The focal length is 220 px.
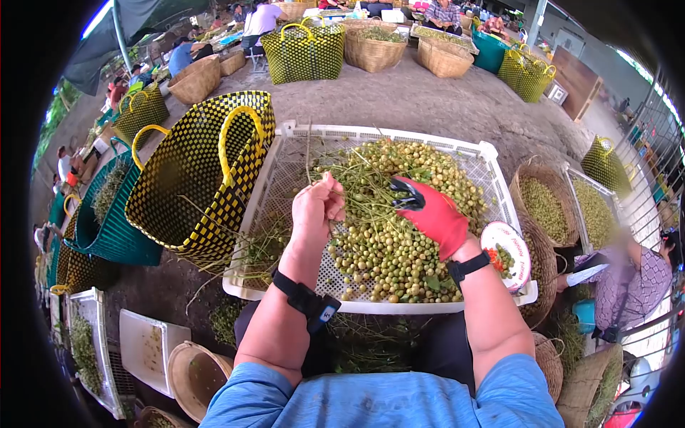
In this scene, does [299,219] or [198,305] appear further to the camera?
[198,305]

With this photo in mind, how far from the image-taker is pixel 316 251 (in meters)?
0.316

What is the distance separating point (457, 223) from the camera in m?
0.336

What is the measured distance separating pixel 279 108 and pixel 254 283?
142.7 centimetres

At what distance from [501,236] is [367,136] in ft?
1.796

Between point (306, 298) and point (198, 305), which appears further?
point (198, 305)

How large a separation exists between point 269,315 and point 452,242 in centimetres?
29.5

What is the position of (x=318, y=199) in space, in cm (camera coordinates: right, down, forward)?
(-6.8, -3.6, 32.1)

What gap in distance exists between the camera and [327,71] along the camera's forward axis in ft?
4.780

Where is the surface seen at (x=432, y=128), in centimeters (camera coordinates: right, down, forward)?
(45.1, -62.9, 131.4)

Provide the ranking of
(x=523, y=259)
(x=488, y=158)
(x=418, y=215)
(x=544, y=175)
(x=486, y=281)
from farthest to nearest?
1. (x=544, y=175)
2. (x=488, y=158)
3. (x=523, y=259)
4. (x=418, y=215)
5. (x=486, y=281)

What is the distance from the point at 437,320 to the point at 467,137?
3.815ft

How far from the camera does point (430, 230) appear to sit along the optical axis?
350 mm

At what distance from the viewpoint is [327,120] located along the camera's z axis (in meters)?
1.296

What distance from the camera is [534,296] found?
436 millimetres

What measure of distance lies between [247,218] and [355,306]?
0.348m

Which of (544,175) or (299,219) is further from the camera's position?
(544,175)

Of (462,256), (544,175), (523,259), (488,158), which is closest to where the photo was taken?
(462,256)

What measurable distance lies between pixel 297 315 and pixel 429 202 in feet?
0.888

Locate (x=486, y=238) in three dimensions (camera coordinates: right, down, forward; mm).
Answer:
(349, 43, 565)

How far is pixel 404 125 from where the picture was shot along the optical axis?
1288 mm

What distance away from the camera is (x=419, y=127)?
4.404 ft

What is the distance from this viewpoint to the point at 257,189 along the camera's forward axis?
564mm
